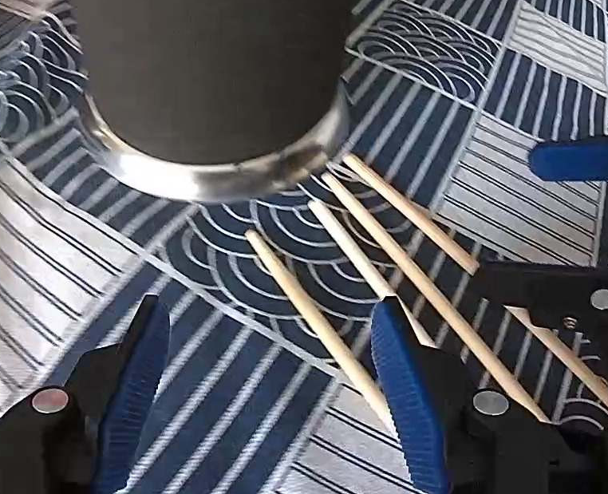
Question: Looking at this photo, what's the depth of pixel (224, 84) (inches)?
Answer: That's 5.5 inches.

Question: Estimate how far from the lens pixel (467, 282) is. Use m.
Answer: It's roughly 0.172 metres from the lens.

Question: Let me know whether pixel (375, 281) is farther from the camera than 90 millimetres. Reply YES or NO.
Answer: YES

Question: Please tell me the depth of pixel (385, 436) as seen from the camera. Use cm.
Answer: Roughly 14.0 centimetres.

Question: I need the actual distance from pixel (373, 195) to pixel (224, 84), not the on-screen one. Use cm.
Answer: Roughly 7.4 centimetres.

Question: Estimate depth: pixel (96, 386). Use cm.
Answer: Around 8.2 centimetres.

